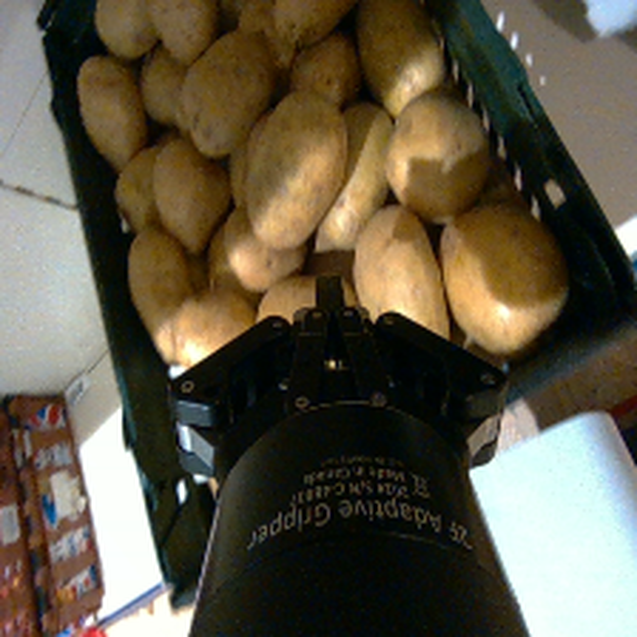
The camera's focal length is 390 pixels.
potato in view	True
